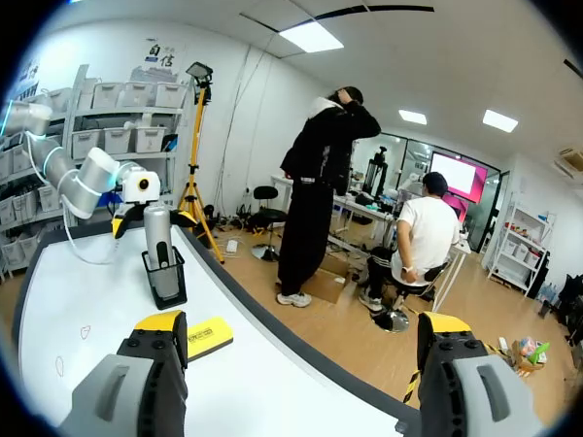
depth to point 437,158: 1.57 meters
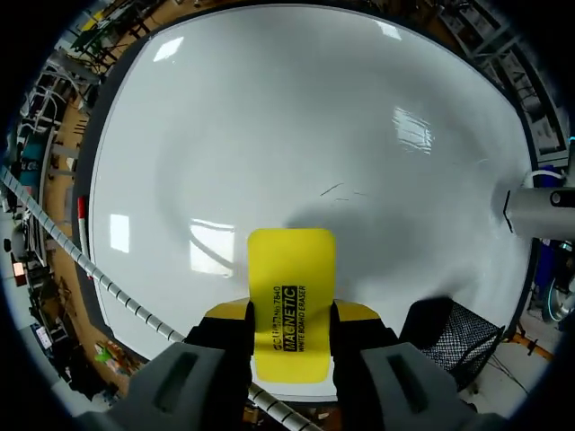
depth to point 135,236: 0.16 meters
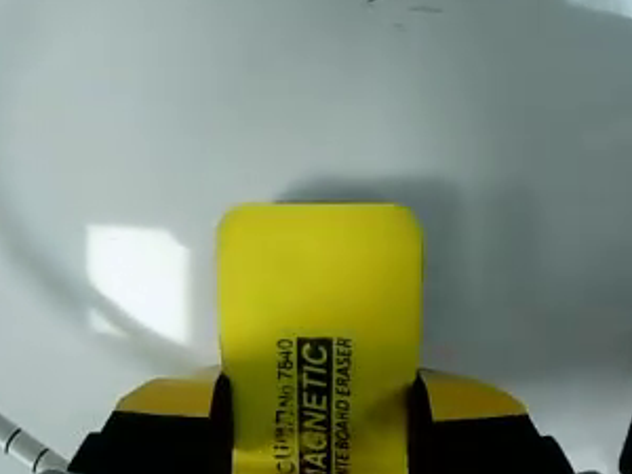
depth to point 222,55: 0.13 meters
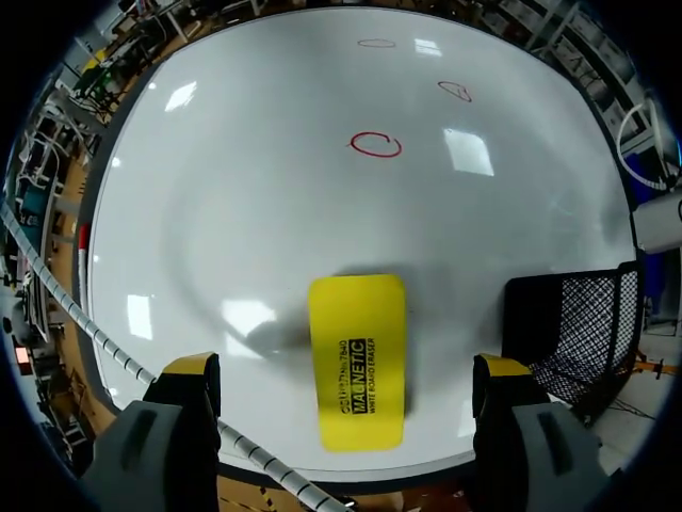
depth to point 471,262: 0.14 meters
